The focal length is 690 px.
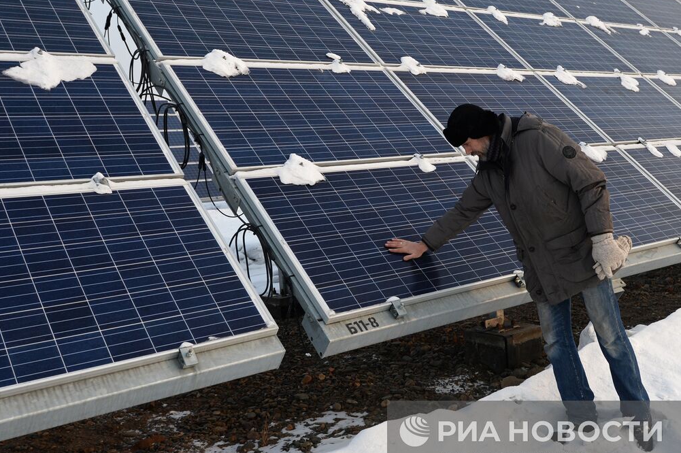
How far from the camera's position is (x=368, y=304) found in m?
4.91

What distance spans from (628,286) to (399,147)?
5073 mm

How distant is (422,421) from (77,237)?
261cm

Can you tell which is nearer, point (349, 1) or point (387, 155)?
point (387, 155)

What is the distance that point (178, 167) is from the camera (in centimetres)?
533

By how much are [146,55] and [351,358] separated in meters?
3.66

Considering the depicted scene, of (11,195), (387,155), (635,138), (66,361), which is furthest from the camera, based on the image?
(635,138)

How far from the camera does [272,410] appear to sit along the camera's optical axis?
6.33 m

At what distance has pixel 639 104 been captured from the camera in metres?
8.86

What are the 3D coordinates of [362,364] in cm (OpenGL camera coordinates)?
(23, -146, -729)

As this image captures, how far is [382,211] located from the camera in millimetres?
5687

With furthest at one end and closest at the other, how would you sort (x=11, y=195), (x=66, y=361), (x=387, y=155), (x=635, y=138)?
(x=635, y=138)
(x=387, y=155)
(x=11, y=195)
(x=66, y=361)

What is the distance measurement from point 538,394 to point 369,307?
1.53 meters

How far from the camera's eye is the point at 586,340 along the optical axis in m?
6.44

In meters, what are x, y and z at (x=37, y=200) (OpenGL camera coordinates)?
(-1.98, 0.17, -4.70)

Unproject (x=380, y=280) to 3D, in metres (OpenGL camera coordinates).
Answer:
(0.30, -0.40, -5.13)

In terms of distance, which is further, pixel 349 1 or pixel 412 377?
pixel 349 1

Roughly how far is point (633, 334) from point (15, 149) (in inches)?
213

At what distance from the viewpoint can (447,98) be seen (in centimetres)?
722

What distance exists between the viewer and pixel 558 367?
4710 millimetres

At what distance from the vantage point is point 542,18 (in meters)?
9.88

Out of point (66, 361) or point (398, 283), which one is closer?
point (66, 361)

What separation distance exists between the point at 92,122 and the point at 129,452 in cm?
261
